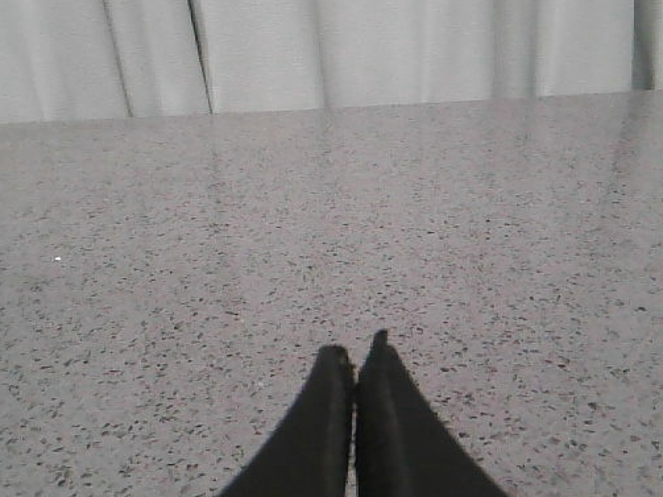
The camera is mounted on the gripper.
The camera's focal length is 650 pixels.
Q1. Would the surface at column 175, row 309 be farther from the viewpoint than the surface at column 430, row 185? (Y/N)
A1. N

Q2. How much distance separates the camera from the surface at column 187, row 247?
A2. The surface at column 187, row 247 sits about 35.9 cm away.

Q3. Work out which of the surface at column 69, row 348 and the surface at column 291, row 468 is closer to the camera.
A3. The surface at column 291, row 468, by the look of it.

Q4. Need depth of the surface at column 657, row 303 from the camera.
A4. 28.5 cm from the camera.

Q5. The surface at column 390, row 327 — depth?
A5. Its depth is about 28.0 cm.

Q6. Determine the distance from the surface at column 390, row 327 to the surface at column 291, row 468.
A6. roughly 20.5 cm

